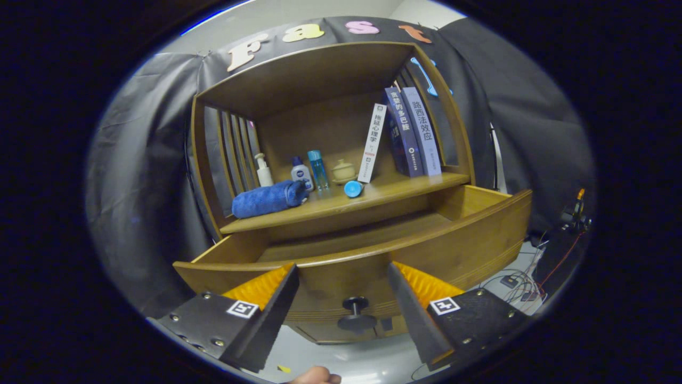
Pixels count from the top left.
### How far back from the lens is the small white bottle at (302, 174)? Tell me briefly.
55 cm.

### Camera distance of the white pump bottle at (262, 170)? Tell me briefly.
Around 52 cm.

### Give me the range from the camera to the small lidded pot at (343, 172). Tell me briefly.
Looks like 52 cm.

